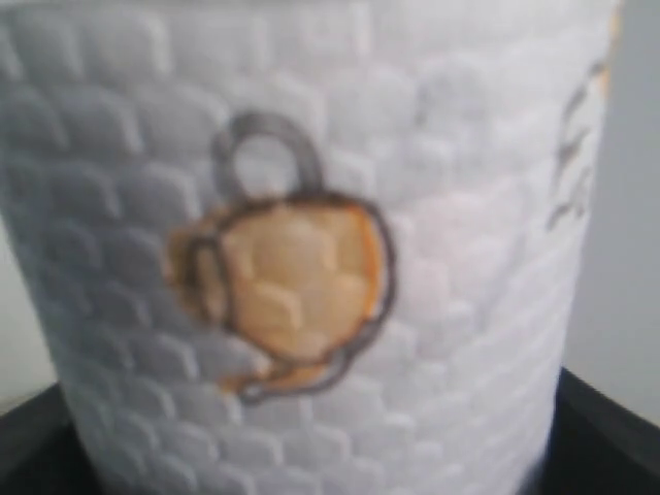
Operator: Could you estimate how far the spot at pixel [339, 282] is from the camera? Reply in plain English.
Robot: Seen from the camera, the spot at pixel [339, 282] lies at a depth of 5.4 cm.
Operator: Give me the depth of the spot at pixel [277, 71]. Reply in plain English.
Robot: The distance from the camera to the spot at pixel [277, 71] is 4.7 cm.
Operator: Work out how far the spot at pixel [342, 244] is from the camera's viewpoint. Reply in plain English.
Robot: In camera coordinates, the spot at pixel [342, 244] has a depth of 5.3 cm.
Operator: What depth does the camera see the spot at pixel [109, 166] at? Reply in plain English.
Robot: Seen from the camera, the spot at pixel [109, 166] lies at a depth of 5.0 cm.
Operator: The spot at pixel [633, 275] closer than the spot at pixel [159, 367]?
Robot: no
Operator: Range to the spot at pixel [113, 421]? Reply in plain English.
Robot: The z-distance from the camera to the spot at pixel [113, 421] is 6.2 cm.
